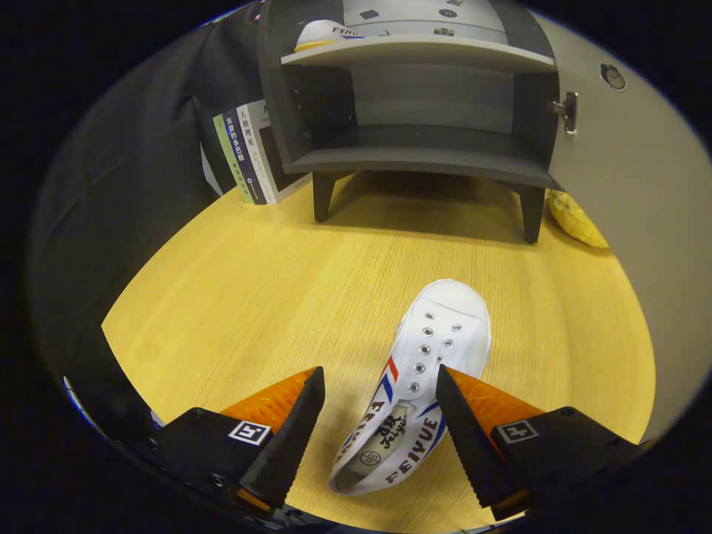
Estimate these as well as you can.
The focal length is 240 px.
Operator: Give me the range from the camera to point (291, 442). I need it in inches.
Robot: Approx. 3.0 in.
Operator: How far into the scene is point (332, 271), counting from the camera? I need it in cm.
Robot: Approx. 32.0 cm.
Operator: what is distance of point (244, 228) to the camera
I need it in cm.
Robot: Approx. 43.9 cm.
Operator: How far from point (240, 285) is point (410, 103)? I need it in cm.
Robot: Approx. 50.2 cm.
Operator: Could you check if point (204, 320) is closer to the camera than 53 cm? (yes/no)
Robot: Yes.
